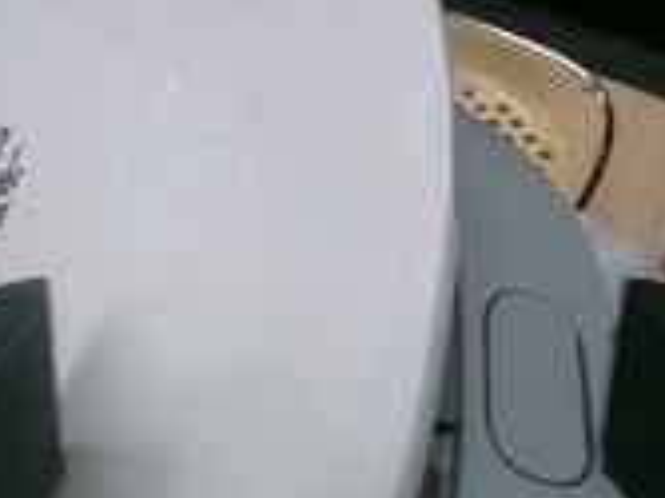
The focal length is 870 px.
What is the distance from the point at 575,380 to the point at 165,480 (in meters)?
0.103

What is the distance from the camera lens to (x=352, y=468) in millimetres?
92

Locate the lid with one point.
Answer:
(161, 205)

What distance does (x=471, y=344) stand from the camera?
0.169 m

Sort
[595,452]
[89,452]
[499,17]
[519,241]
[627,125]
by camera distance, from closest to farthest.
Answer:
1. [89,452]
2. [595,452]
3. [519,241]
4. [627,125]
5. [499,17]

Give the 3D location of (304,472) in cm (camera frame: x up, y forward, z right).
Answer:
(-2.4, 9.2, -0.3)

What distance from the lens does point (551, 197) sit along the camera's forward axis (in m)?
0.205

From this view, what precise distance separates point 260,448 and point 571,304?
0.108 metres

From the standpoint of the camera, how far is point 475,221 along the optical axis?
190 mm

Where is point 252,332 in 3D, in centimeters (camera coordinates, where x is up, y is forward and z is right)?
(-1.0, 10.6, -1.0)

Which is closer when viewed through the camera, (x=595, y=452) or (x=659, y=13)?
(x=595, y=452)

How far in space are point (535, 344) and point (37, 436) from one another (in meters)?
0.113

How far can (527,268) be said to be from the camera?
18.6cm

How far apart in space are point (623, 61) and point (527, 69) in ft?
4.414

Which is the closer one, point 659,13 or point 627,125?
point 627,125

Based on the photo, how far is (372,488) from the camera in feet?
0.296

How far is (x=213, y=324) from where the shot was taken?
0.355ft

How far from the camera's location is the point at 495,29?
0.437m
